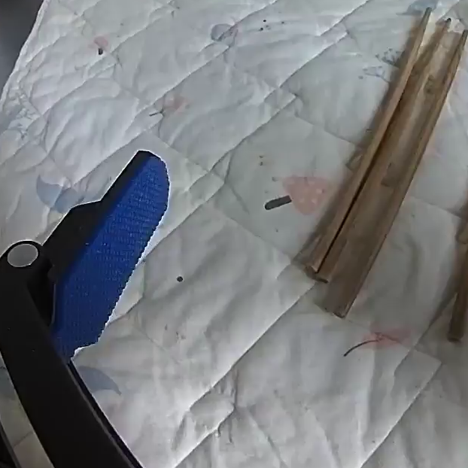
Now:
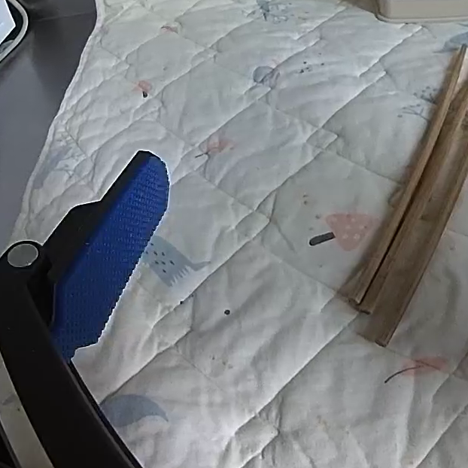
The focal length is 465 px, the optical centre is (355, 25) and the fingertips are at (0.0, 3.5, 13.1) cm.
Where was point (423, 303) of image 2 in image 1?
[383, 272]
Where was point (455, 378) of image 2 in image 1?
[417, 352]
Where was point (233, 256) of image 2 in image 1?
[187, 219]
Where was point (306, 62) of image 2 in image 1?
[266, 20]
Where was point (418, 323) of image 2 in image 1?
[378, 293]
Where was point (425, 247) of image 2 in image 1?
[385, 213]
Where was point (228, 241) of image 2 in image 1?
[181, 203]
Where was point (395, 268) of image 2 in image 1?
[354, 234]
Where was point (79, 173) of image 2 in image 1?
[31, 132]
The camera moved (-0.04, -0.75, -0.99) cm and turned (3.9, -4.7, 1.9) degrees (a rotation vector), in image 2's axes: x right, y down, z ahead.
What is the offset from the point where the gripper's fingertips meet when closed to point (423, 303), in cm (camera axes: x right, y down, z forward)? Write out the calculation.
Same point in image 1: (383, 272)
Lens distortion: too large to triangulate
Depth ≈ 20.2 cm
Right of the camera ≈ 3.4 cm
Down from the camera ≈ 14.0 cm
From the fingertips = (right, down, depth) - fingertips = (3.4, 14.0, 20.2) - (0.0, 3.5, 13.1) = (3.4, 10.5, 7.1) cm
Between the fingers? no
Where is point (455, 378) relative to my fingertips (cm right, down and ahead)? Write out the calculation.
Same point in image 1: (417, 352)
Lens distortion: too large to triangulate
Depth ≈ 16.5 cm
Right of the camera ≈ 4.6 cm
Down from the camera ≈ 16.3 cm
From the fingertips = (right, down, depth) - fingertips = (4.6, 16.3, 16.5) - (0.0, 3.5, 13.1) = (4.6, 12.8, 3.4) cm
Between the fingers? no
